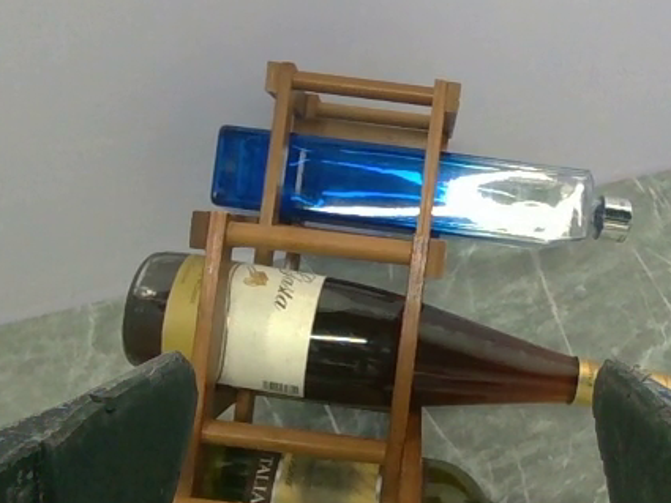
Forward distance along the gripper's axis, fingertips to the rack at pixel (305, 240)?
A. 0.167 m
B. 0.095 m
A
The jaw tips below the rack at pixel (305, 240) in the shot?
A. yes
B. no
A
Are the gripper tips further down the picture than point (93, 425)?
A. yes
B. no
B
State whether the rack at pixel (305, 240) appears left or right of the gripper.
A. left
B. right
A
